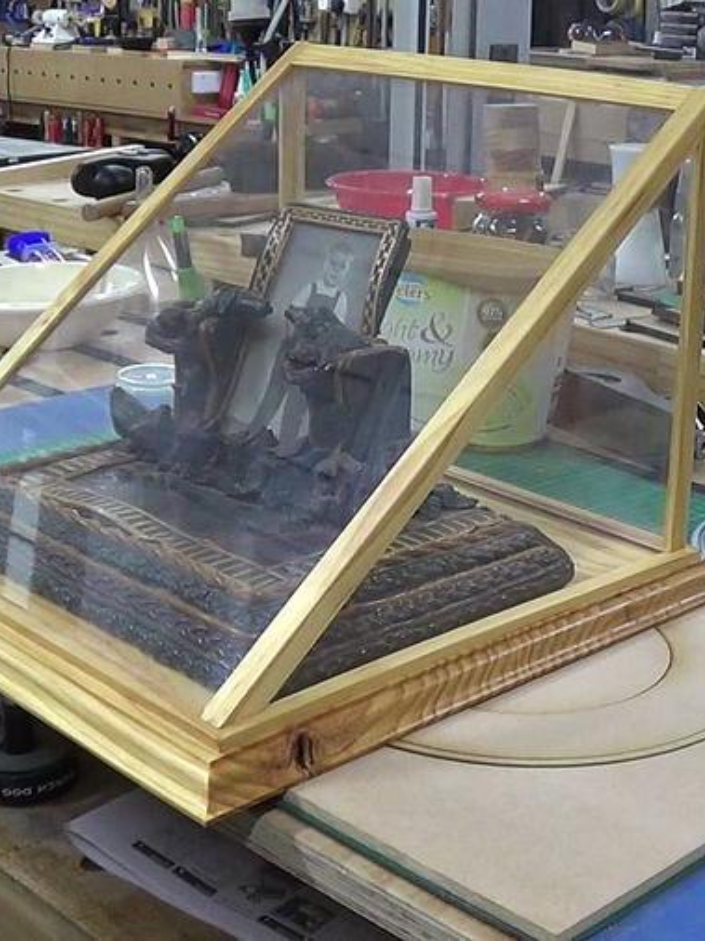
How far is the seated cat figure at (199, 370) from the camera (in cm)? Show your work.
Edge pixels: (228, 286), (162, 469)
True span ≈ 15.0 cm
Span in the image = √((228 - 162)² + (469 - 286)²) = 195 px
Focal length ≈ 1410 px
Distance from the camera = focal length × true span / span in the image = 1410 × 15.0 / 195 = 108.5 cm
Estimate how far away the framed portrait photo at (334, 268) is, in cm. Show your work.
Edge pixels: (263, 243), (398, 284)
True span ≈ 10.7 cm
Span in the image = √((398 - 263)² + (284 - 243)²) = 141 px
Distance from the camera = focal length × true span / span in the image = 1410 × 10.7 / 141 = 107.0 cm
